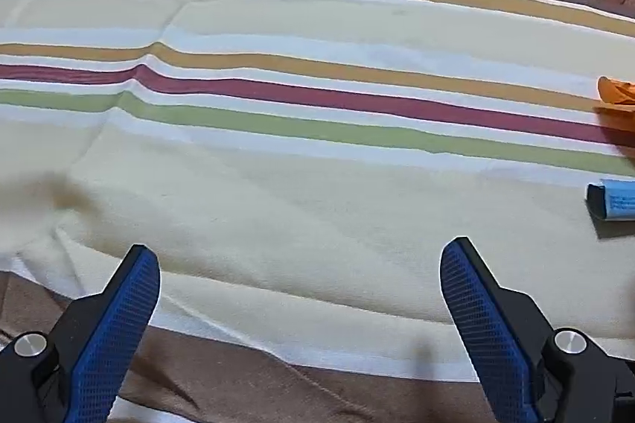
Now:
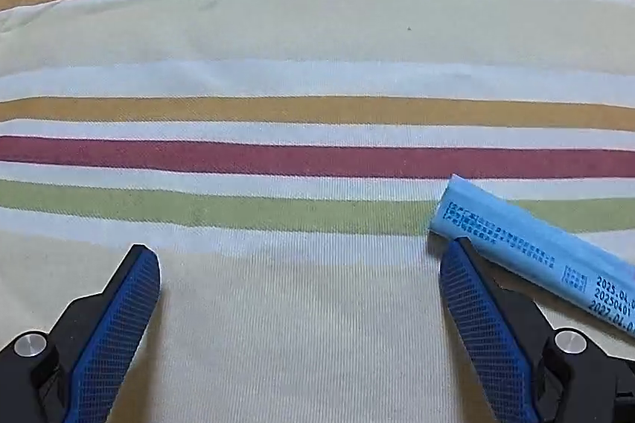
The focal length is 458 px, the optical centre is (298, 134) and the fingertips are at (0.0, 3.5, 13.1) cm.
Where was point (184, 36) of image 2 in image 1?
[389, 31]
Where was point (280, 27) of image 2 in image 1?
[457, 36]
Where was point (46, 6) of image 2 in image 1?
out of view
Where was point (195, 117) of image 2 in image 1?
[421, 85]
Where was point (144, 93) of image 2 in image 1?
[371, 64]
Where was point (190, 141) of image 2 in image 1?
[422, 100]
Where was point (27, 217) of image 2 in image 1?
[279, 141]
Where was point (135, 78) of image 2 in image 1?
[358, 53]
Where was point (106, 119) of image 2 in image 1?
[340, 78]
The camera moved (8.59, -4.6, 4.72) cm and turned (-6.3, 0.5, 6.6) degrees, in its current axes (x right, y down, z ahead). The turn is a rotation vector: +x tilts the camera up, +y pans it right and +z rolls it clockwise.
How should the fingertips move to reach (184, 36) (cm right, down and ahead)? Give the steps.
Same point in image 1: (389, 31)
Lens distortion: small
With the camera's turn undone = (389, 31) rotated by (6.3, -0.5, -6.6) degrees = (372, -33)
Shift in x = 372 - 184 = 188 px
Pixels from centre = 372 - 298 = 74 px
Depth = (focal length * move right - pixels from centre * move ahead) / shift = (458 * 8.59 - 74 * 4.72) / 188 = (3934.22 - 349.28) / 188 = 3584.94 / 188 = 19.1 cm
Right of the camera ~ -4.9 cm
Down from the camera ~ -4.2 cm
From the fingertips = (right, down, depth) - fingertips = (-4.9, -4.2, 19.1) - (0.0, 3.5, 13.1) = (-4.9, -7.7, 6.0) cm
Would closing now pinch that exact spot? no
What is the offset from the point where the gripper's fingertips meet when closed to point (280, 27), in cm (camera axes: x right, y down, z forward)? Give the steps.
Same point in image 1: (457, 36)
Lens distortion: too large to triangulate
Estimated depth ~ 18.4 cm
Right of the camera = (x - centre x) * depth / focal length = (280 - 298) * 18.4 / 458 = -0.7 cm
Down from the camera = (y - centre y) * depth / focal length = (27 - 134) * 18.4 / 458 = -4.3 cm
From the fingertips = (right, down, depth) - fingertips = (-0.7, -4.3, 18.4) - (0.0, 3.5, 13.1) = (-0.7, -7.8, 5.3) cm
Would closing now pinch that exact spot? no
